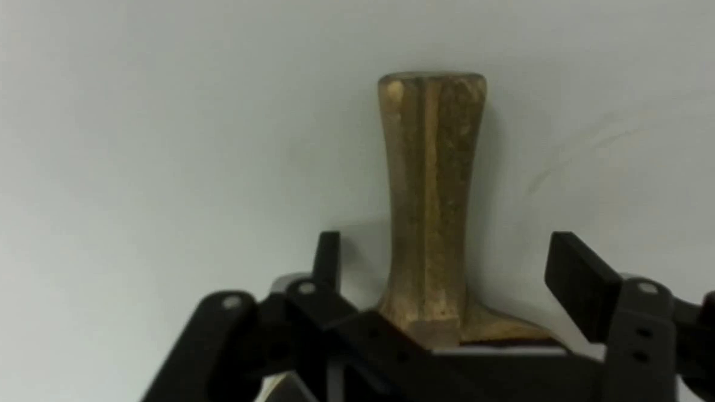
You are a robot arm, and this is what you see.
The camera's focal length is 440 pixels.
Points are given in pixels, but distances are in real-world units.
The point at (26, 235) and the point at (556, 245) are one hundred eighty-two millimetres apart.
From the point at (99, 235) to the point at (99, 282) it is nineteen millimetres.
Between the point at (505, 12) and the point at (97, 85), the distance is one hundred thirty-one millimetres.
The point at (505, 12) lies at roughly one hundred forty-four millimetres from the camera.
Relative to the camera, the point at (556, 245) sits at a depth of one hundred fifty-four millimetres.
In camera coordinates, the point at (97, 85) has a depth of one hundred thirty-seven millimetres.
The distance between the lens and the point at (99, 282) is one hundred sixty millimetres.
